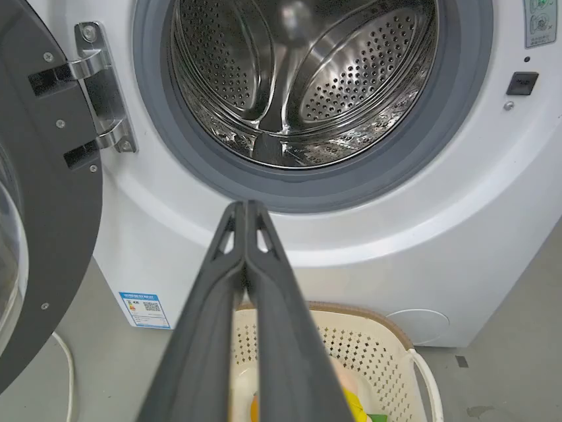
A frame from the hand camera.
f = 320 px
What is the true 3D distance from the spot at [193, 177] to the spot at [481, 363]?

roughly 598 millimeters

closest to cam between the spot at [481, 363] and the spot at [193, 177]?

the spot at [193, 177]

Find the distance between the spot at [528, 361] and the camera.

roughly 605 millimeters

